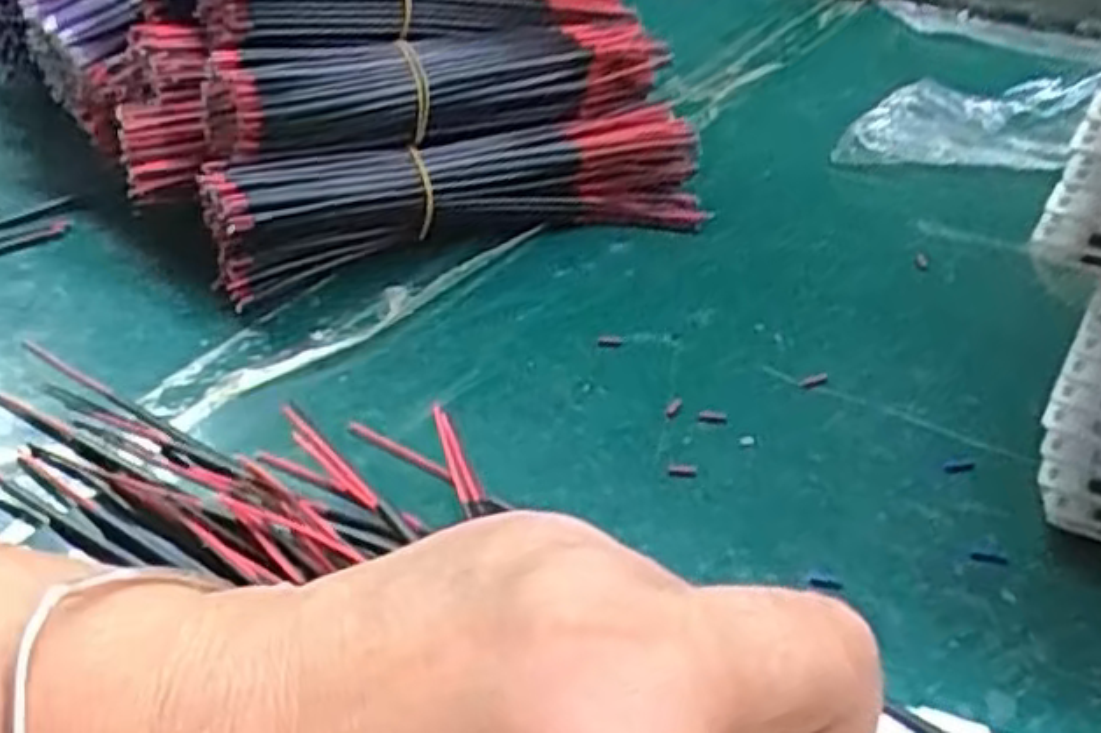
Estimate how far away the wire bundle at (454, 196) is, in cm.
43.4
